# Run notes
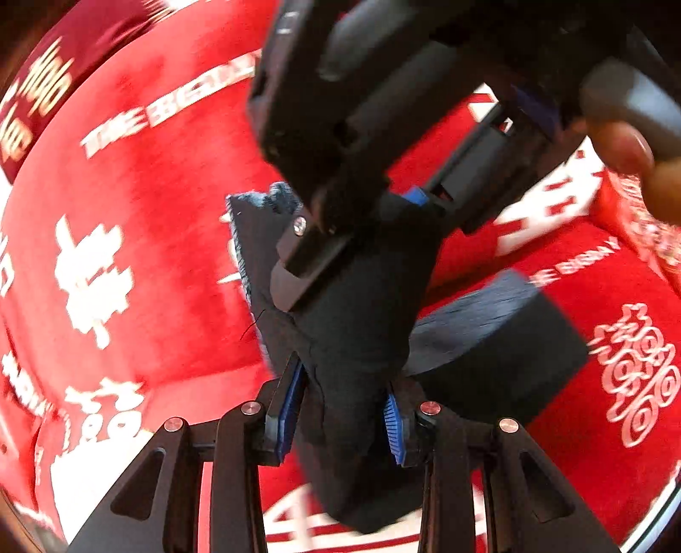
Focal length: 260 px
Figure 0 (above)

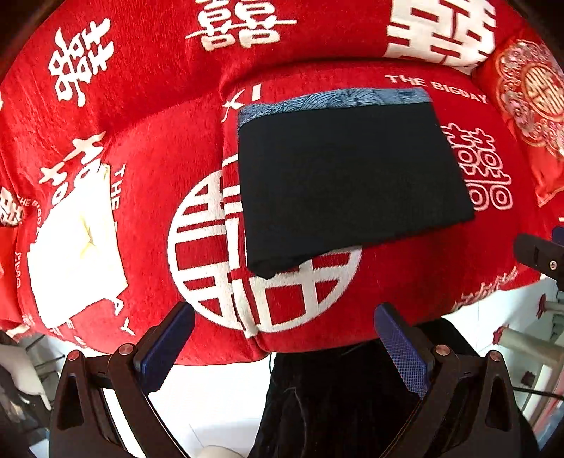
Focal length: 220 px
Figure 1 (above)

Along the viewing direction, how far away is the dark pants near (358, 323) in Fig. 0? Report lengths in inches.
3.4
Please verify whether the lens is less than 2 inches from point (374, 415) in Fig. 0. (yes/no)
no
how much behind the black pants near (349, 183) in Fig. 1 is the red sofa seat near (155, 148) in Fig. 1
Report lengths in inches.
4.2
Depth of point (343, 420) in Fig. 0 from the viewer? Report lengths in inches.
3.6
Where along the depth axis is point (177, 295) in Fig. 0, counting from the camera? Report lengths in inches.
13.3
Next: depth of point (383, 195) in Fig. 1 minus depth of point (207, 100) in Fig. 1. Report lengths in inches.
-5.0
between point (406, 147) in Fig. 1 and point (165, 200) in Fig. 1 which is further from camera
point (165, 200) in Fig. 1
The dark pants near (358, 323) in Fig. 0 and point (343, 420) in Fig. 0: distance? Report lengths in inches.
1.6
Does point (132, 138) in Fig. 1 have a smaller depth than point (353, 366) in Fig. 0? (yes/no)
no
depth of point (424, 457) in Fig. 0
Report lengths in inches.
2.4
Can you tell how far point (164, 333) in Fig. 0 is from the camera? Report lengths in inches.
14.0
